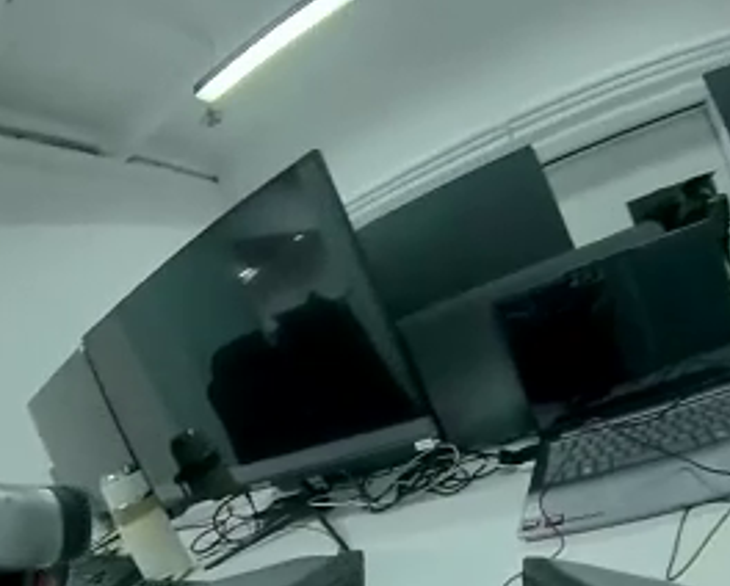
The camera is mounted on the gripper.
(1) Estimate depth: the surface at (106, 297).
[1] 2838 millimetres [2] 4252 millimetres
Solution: 1
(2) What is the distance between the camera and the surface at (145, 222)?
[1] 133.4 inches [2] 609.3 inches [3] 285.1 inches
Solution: 1
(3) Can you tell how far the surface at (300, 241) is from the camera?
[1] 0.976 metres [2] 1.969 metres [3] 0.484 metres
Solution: 3
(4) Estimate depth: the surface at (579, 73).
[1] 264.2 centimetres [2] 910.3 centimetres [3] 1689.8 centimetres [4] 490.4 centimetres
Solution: 1
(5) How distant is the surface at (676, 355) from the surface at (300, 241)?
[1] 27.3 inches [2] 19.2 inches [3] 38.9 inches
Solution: 2
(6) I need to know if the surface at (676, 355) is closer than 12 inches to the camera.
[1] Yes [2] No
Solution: 2
